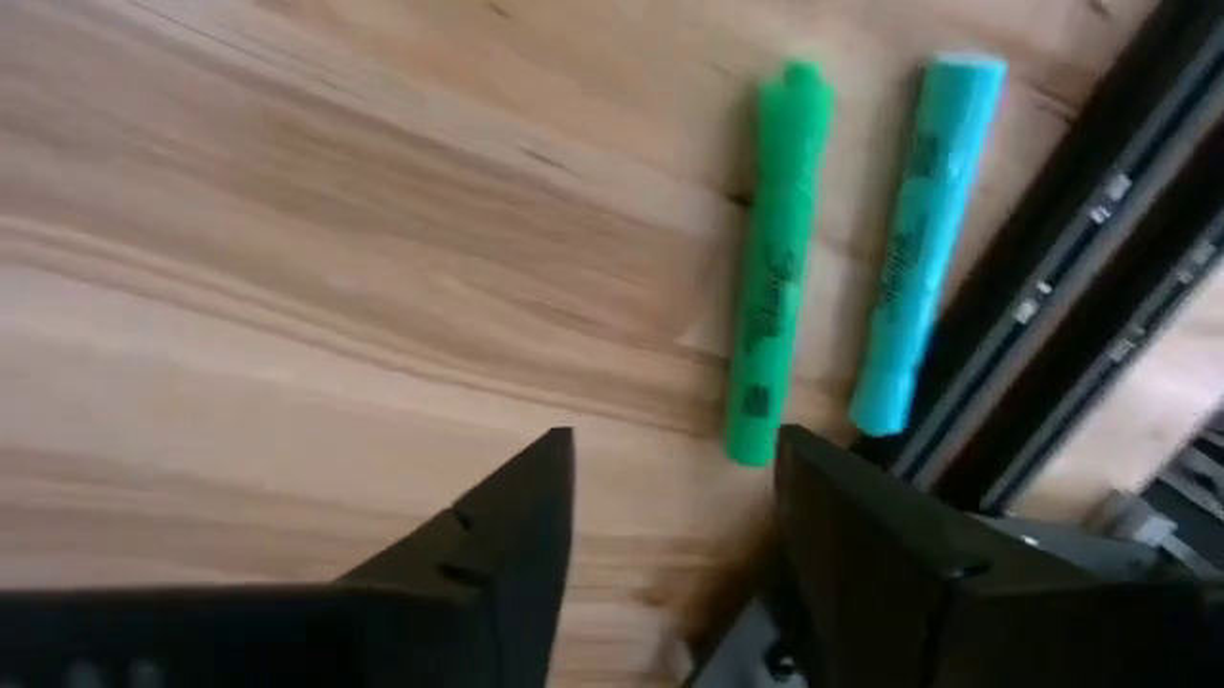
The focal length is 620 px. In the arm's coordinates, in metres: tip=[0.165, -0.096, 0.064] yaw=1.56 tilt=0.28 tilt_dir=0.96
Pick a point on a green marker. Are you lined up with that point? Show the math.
Green marker: at (777, 258)
Going straight down, the gripper lands at: (595, 273)
Gap right in the image: about 0.049 m
Gap up in the image: about 0.006 m
Image right, in the arm's axes = (cos(yaw), sin(yaw)) = (cos(1.56), sin(1.56)) = (0.011, 1.000)
Image up, in the arm's axes = (-sin(yaw), cos(yaw)) = (-1.000, 0.011)
Move = gap right * image right + gap up * image up = 0.049 * (0.011, 1.000) + 0.006 * (-1.000, 0.011) = (-0.005, 0.049) m
New position = tip + move = (0.165, -0.096) + (-0.005, 0.049) = (0.160, -0.047) m
Length of the move = sqrt((-0.005)^2 + 0.049^2) = 0.049 m
Lined up (within 0.02 m)? 0.049 >= 0.02, so no
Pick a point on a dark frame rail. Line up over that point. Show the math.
Dark frame rail: at (1071, 287)
Going straight down, the gripper lands at: (595, 273)
Gap right in the image: about 0.161 m
Gap up in the image: about -0.015 m
Image right, in the arm's axes = (cos(yaw), sin(yaw)) = (cos(1.56), sin(1.56)) = (0.011, 1.000)
Image up, in the arm's axes = (-sin(yaw), cos(yaw)) = (-1.000, 0.011)
Move = gap right * image right + gap up * image up = 0.161 * (0.011, 1.000) + (-0.015) * (-1.000, 0.011) = (0.017, 0.161) m
New position = tip + move = (0.165, -0.096) + (0.017, 0.161) = (0.182, 0.065) m
Length of the move = sqrt(0.017^2 + 0.161^2) = 0.162 m
Lined up before the move (within 0.02 m)? 0.162 >= 0.02, so no
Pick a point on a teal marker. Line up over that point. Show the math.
Teal marker: at (920, 241)
Going straight down, the gripper lands at: (595, 273)
Gap right in the image: about 0.095 m
Gap up in the image: about 0.007 m
Image right, in the arm's axes = (cos(yaw), sin(yaw)) = (cos(1.56), sin(1.56)) = (0.011, 1.000)
Image up, in the arm's axes = (-sin(yaw), cos(yaw)) = (-1.000, 0.011)
Move = gap right * image right + gap up * image up = 0.095 * (0.011, 1.000) + 0.007 * (-1.000, 0.011) = (-0.006, 0.095) m
New position = tip + move = (0.165, -0.096) + (-0.006, 0.095) = (0.159, -0.001) m
Length of the move = sqrt((-0.006)^2 + 0.095^2) = 0.095 m
Lined up before the move (within 0.02 m)? 0.095 >= 0.02, so no
